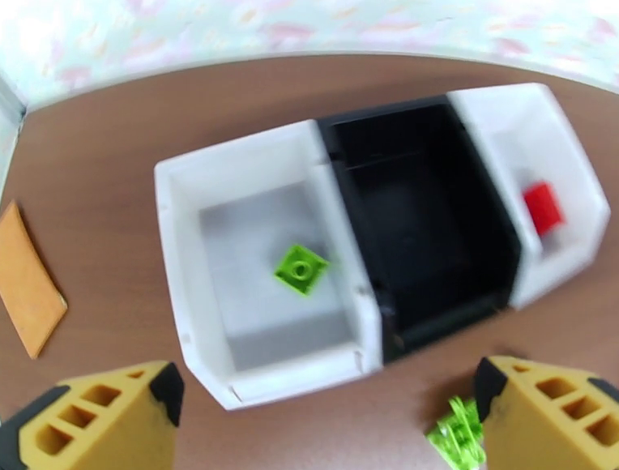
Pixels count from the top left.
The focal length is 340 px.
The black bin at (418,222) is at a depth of 28.9 centimetres.
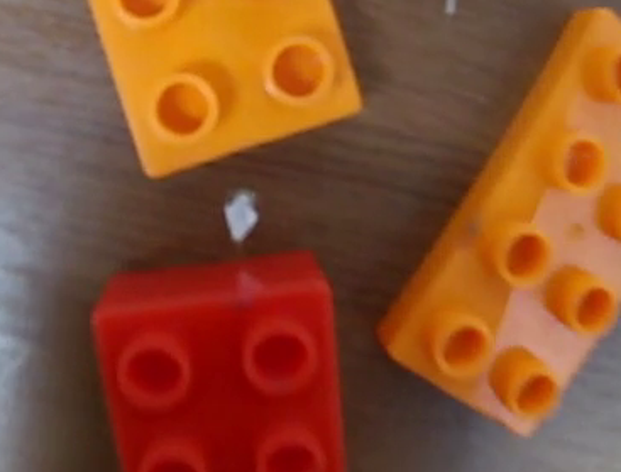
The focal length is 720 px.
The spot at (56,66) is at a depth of 9.7 centimetres.
